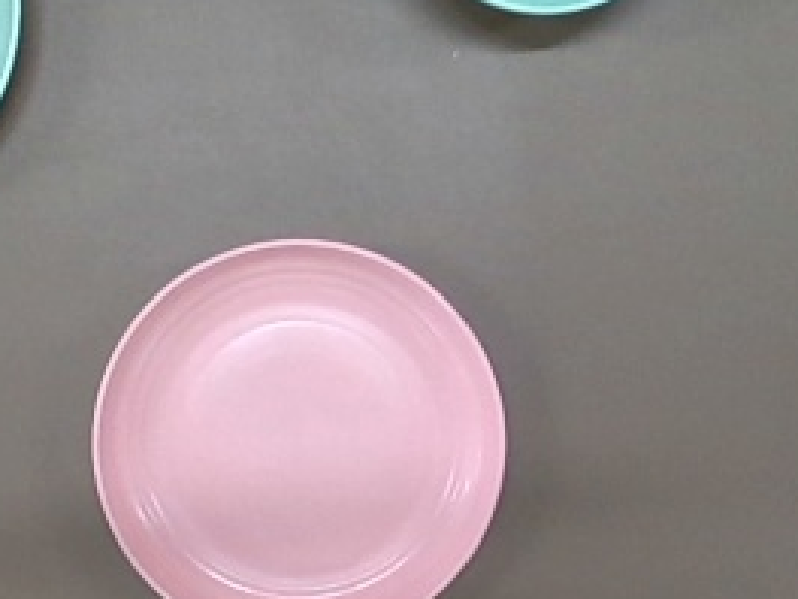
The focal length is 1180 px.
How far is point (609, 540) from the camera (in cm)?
58.9
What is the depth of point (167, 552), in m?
0.580
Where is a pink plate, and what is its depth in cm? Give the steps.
Pixel: (300, 415)
Edges: (95, 443), (503, 443)
Size in the image = 503 − 95 = 408 px
Real size ≈ 19.6 cm
Distance from the camera = focal length × real size ÷ size in the image = 1180 × 19.6 ÷ 408 = 56.7 cm
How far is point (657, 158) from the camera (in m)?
0.567
